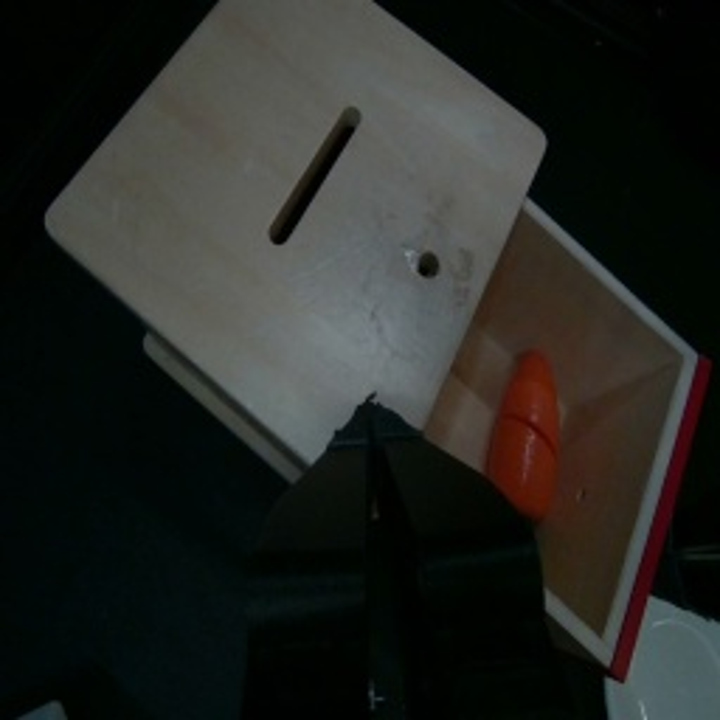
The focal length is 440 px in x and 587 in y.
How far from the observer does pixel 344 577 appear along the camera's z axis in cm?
7.2

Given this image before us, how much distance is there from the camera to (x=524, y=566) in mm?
73

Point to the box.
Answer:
(296, 212)

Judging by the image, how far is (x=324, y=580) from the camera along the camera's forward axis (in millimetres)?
71

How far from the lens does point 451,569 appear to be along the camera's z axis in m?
0.073

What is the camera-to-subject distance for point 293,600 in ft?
0.231

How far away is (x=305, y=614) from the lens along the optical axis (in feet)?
0.230
